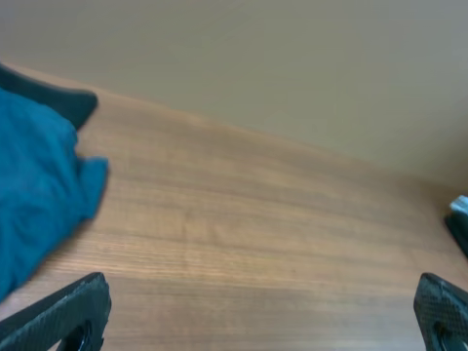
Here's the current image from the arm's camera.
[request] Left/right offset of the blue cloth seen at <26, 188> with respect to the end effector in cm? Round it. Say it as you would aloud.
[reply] Twenty-two centimetres to the left.
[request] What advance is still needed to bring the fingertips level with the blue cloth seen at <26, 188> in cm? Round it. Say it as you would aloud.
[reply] Nineteen centimetres.
